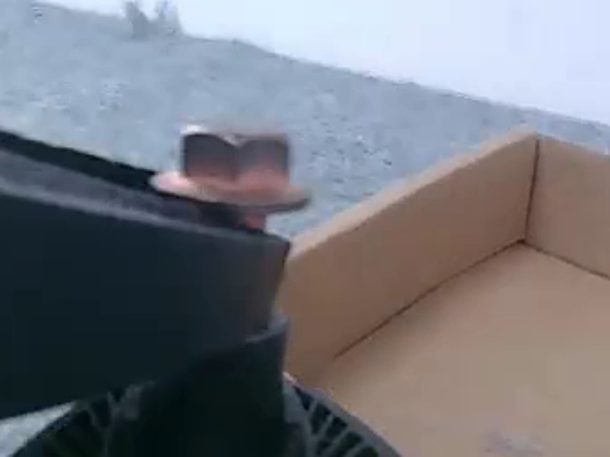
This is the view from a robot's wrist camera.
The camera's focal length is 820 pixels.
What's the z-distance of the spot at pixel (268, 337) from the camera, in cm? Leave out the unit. 10.9
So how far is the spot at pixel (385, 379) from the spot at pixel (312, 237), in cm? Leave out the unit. 4.4
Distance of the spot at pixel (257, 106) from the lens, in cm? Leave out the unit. 38.8
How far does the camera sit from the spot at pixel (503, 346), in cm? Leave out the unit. 23.4
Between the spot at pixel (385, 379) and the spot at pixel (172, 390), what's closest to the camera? spot at pixel (172, 390)
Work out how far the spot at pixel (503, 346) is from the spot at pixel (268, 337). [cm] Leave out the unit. 14.0
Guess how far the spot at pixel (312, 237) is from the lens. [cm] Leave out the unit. 20.7
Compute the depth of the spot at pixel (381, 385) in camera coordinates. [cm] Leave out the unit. 21.6
